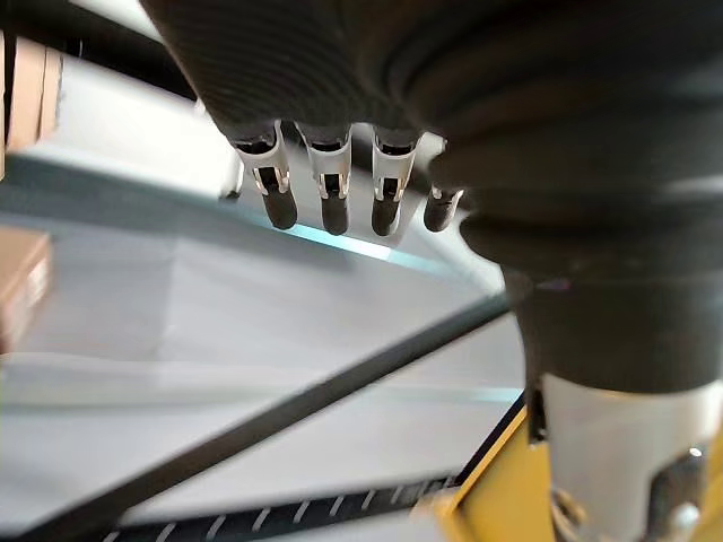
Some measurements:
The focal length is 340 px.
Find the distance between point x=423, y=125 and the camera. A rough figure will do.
It's about 7 cm away.
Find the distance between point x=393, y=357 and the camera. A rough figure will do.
It's about 39 cm away.
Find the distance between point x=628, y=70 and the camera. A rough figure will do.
It's about 5 cm away.
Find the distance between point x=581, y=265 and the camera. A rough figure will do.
It's about 6 cm away.
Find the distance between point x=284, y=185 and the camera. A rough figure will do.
It's about 15 cm away.
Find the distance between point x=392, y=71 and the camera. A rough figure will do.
It's about 6 cm away.
